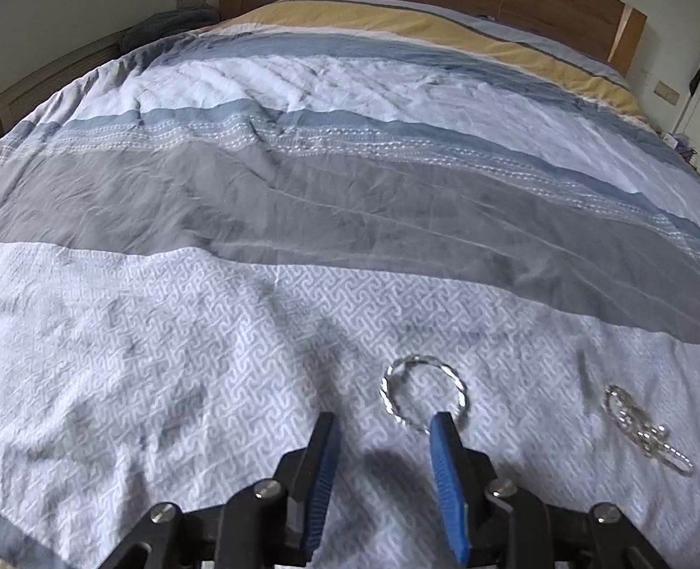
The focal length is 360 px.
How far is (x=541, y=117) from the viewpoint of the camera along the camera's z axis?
0.491m

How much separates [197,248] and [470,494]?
0.618 ft

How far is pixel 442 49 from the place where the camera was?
2.568ft

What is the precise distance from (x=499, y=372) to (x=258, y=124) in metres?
0.317

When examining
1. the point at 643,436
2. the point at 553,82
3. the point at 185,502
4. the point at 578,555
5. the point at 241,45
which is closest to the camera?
the point at 578,555

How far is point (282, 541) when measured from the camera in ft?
0.200

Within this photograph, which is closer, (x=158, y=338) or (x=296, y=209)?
(x=158, y=338)

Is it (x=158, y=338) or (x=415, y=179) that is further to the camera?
(x=415, y=179)

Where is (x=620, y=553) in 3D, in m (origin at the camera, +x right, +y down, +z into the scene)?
(0.054, 0.052, 0.039)

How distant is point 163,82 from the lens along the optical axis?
0.494 m

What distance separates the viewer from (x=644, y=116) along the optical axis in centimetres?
86.6

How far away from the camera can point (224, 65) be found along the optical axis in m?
0.538

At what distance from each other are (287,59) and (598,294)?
2.101 feet

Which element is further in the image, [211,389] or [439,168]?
[439,168]

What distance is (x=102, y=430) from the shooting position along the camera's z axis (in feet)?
0.394

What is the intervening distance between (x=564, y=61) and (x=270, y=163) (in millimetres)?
1229

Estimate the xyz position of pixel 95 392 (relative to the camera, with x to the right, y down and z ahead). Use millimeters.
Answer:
(-124, 46, 131)

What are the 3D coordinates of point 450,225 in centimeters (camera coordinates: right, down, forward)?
(6.5, -4.0, 22.6)

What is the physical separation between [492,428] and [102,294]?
219mm

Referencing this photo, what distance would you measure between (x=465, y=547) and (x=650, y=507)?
0.150 meters

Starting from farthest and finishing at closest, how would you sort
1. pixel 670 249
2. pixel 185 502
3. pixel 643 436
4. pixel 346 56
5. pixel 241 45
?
pixel 241 45 > pixel 346 56 > pixel 670 249 > pixel 643 436 > pixel 185 502

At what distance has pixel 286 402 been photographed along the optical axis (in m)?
0.136

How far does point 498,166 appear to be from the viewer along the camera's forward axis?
312 millimetres
